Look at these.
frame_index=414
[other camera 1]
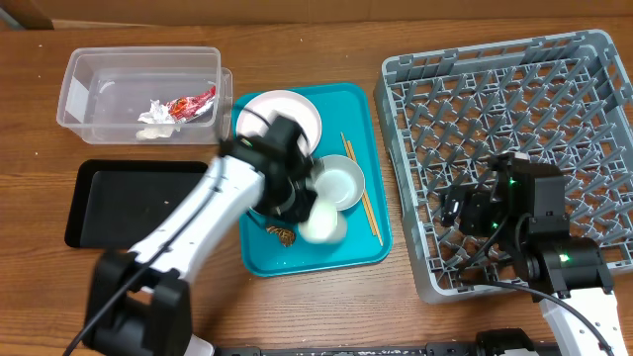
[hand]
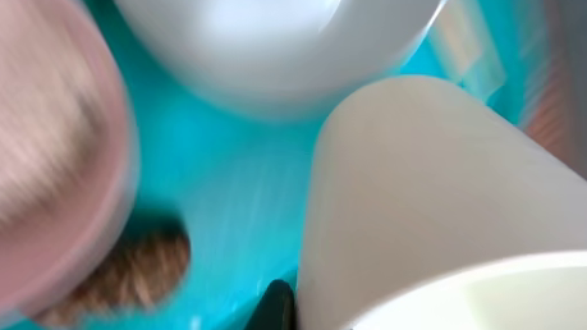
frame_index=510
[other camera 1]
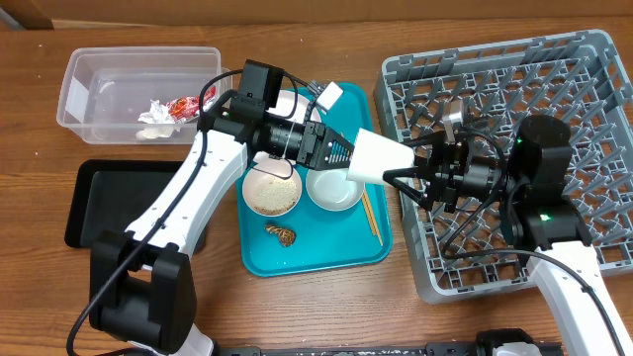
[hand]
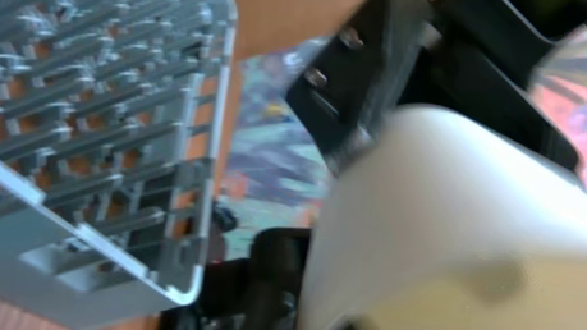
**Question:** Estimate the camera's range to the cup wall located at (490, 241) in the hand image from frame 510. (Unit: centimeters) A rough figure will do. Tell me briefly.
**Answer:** 6 centimetres or so.

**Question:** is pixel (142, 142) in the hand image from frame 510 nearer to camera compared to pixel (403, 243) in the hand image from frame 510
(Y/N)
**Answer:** N

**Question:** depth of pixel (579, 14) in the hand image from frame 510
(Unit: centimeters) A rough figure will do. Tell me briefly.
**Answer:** I'd say 15 centimetres.

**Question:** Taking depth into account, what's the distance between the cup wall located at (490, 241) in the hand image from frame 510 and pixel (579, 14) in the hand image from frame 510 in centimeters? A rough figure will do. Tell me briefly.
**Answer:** Close to 13 centimetres.

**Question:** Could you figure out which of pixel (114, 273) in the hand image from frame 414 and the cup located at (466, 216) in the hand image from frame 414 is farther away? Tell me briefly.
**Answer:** I think pixel (114, 273) in the hand image from frame 414.

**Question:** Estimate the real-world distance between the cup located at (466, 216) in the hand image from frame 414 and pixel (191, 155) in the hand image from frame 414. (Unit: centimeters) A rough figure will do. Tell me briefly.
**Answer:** The distance is about 13 centimetres.

